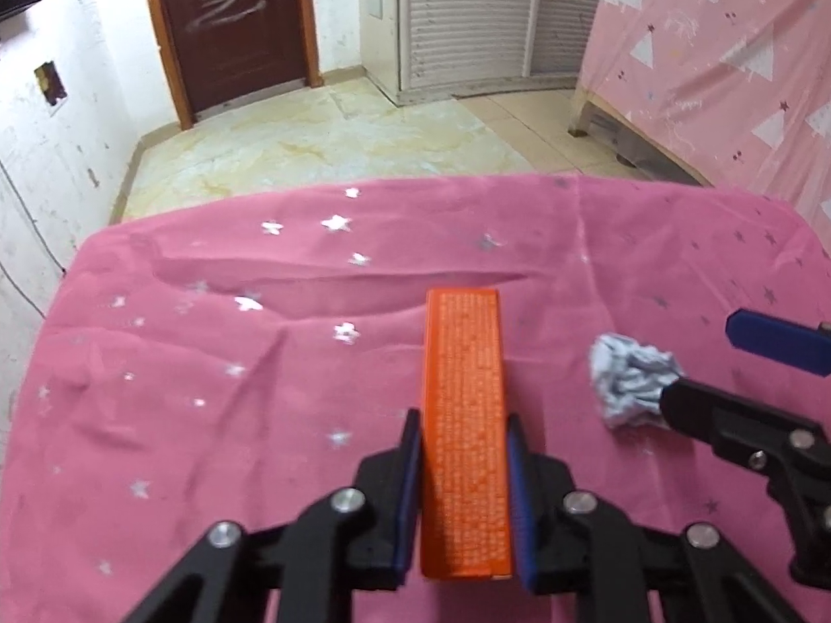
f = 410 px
* **the orange oblong box located at <465, 531> - width:** 2.2 centimeters
